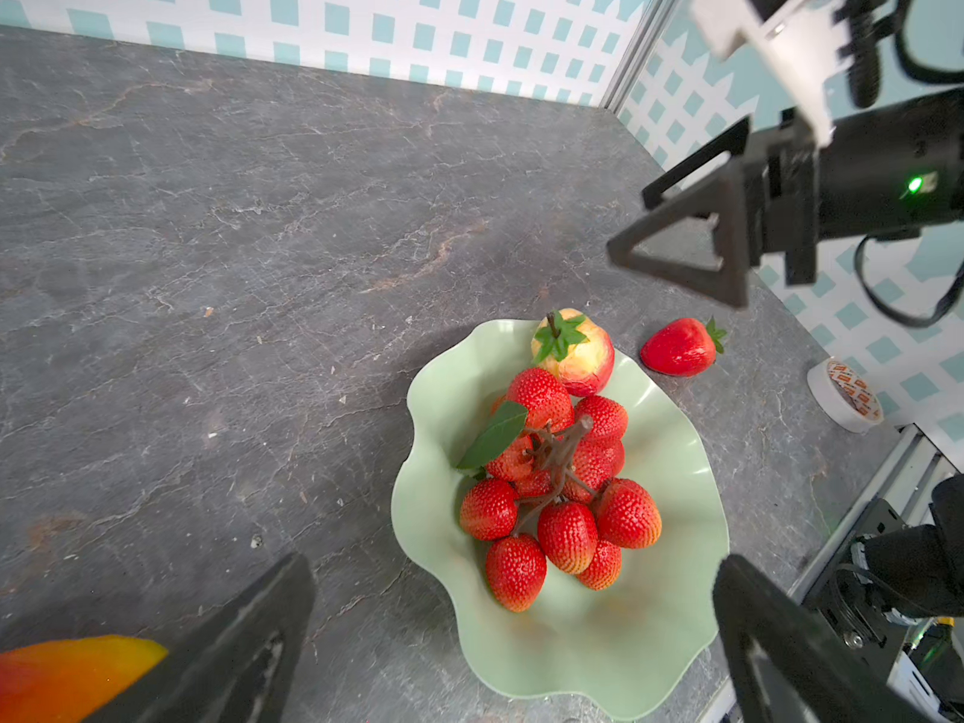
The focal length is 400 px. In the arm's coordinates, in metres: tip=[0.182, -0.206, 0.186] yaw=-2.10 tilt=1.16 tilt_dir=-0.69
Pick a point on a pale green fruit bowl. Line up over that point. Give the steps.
Pale green fruit bowl: pixel (614, 643)
Spot straight below the gripper: (389, 647)
Gap right in the image ≈ 0.125 m
Gap up in the image ≈ 0.002 m
Image right, in the arm's axes = (cos(yaw), sin(yaw)) = (cos(-2.10), sin(-2.10)) = (-0.505, -0.863)
Image up, in the arm's axes = (-sin(yaw), cos(yaw)) = (0.863, -0.505)
Move = gap right * image right + gap up * image up = 0.125 * (-0.505, -0.863) + 0.002 * (0.863, -0.505) = (-0.061, -0.109) m
New position = tip + move = (0.182, -0.206) + (-0.061, -0.109) = (0.121, -0.315) m
Length of the move = sqrt((-0.061)^2 + (-0.109)^2) = 0.125 m
Lined up before moving (within 0.02 m)? 0.125 >= 0.02, so no
